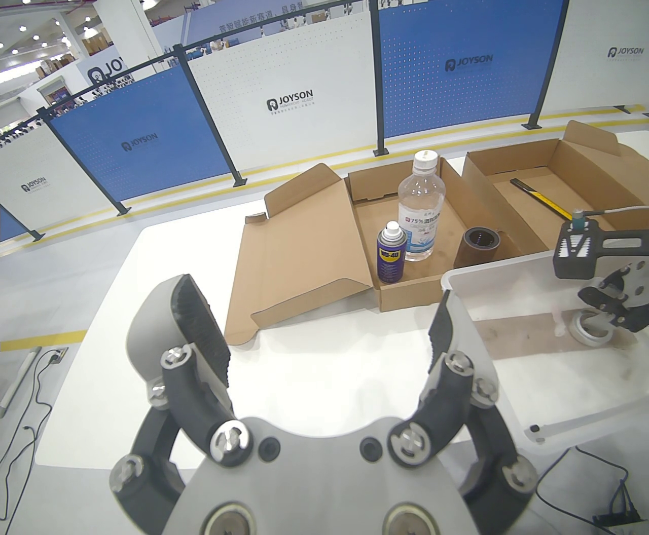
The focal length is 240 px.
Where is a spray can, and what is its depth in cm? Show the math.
Position in the image: (391, 242)
Edges: (377, 252), (405, 252)
Size in the image = 405 - 377 = 28 px
Real size ≈ 4.1 cm
Distance = focal length * real size / size in the image = 240 * 4.1 / 28 = 35.1 cm
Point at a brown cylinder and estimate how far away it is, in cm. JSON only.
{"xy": [478, 245], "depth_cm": 37.4}
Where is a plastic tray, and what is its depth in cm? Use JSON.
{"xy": [537, 372], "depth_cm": 29.5}
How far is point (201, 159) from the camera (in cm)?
241.5
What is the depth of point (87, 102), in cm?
195.6
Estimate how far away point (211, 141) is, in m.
2.286
